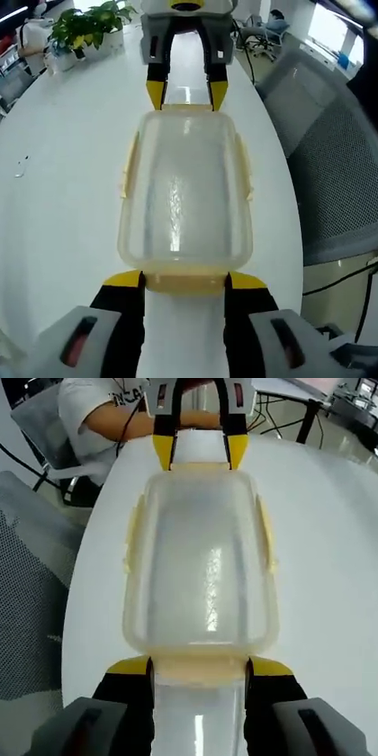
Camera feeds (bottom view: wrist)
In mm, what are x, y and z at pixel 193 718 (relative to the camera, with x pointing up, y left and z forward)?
(-164, -3, 159)

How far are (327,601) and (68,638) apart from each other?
0.35 metres

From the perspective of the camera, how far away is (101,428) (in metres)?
0.36

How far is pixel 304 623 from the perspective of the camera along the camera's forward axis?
0.20m

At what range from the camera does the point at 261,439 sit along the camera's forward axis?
14.62 inches

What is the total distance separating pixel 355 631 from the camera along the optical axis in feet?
0.59

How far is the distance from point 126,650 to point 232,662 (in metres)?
0.14

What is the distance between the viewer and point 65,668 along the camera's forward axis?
185 mm

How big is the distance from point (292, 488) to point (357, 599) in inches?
8.75

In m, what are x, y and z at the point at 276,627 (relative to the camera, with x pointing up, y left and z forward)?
(-0.066, -0.097, 0.188)

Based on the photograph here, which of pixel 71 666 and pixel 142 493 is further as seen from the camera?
pixel 142 493

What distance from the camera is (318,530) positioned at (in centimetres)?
25.1

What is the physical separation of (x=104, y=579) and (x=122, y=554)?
0.04 metres

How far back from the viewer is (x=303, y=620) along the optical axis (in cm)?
19.7

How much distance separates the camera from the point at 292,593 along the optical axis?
21.3cm

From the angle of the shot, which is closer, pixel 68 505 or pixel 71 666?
pixel 71 666

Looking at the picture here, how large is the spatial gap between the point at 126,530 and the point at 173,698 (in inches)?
8.98

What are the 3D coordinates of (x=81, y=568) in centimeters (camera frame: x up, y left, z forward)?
(-0.1, 15.4, 24.2)

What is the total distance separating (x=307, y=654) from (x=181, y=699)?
6.19 inches

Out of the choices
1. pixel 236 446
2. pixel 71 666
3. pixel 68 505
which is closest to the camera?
pixel 236 446

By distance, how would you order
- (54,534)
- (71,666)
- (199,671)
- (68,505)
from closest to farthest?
1. (199,671)
2. (71,666)
3. (54,534)
4. (68,505)

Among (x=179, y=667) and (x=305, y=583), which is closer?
(x=179, y=667)

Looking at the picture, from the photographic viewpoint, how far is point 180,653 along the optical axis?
112 mm
